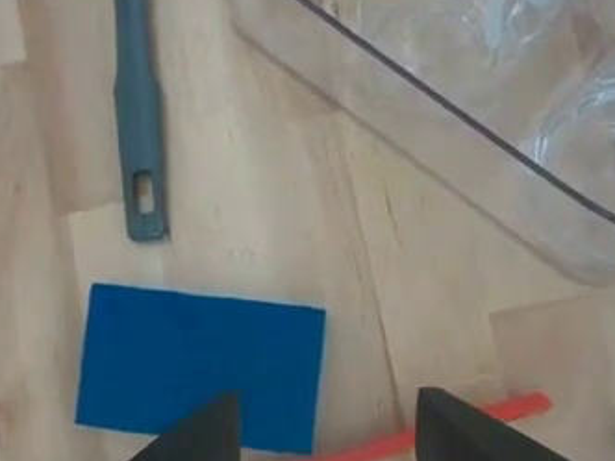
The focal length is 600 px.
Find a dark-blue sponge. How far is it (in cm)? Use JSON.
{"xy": [180, 347], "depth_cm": 26.2}
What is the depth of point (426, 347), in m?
0.27
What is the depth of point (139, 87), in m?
0.28
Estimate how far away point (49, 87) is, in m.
0.29
